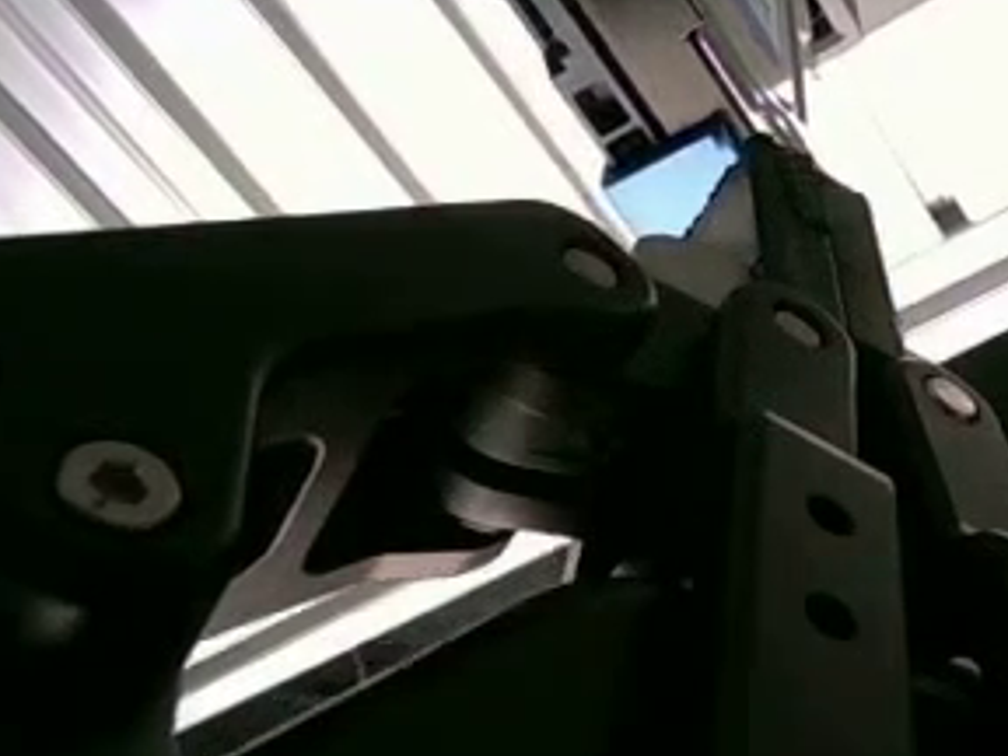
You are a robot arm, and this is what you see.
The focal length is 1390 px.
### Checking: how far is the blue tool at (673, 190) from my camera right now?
~0.203 meters

